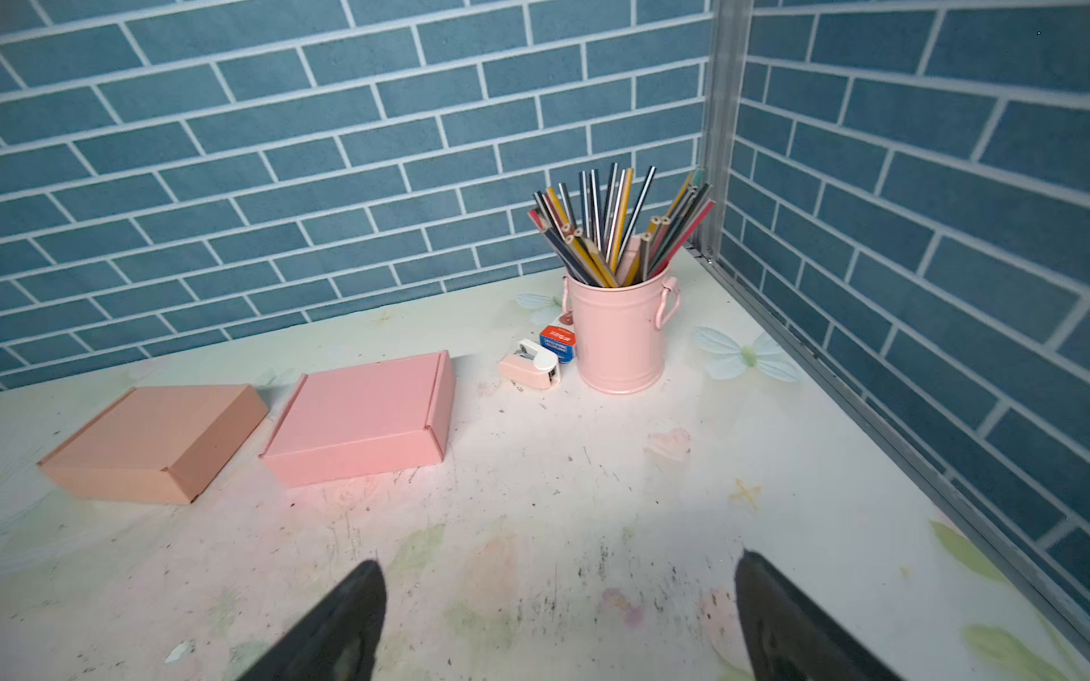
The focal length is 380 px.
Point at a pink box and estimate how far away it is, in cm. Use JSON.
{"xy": [365, 419], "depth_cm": 35.3}
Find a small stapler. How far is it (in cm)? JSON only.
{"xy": [531, 365], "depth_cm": 40.2}
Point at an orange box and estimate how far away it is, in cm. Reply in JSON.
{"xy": [156, 445], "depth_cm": 36.6}
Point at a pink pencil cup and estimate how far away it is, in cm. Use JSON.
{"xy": [622, 318], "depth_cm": 33.4}
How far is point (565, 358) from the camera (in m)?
0.44
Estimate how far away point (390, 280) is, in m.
0.60
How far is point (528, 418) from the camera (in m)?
0.38
